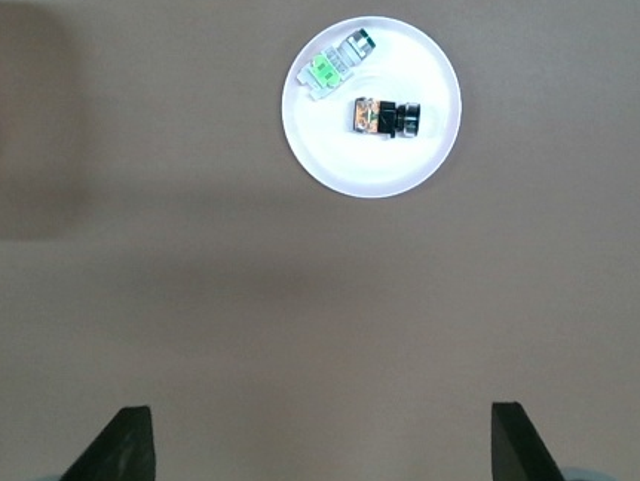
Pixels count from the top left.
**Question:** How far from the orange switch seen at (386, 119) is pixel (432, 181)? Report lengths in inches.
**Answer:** about 3.3 inches

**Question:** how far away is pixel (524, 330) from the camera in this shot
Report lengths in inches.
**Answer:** about 25.0 inches

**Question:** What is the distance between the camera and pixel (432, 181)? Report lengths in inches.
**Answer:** about 23.9 inches

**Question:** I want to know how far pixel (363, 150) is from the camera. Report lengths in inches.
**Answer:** about 23.8 inches

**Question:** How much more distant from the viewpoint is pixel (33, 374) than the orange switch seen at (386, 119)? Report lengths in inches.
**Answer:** about 4.8 inches

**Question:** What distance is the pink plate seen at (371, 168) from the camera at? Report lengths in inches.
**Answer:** about 24.0 inches

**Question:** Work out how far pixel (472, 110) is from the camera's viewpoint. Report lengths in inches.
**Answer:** about 23.1 inches

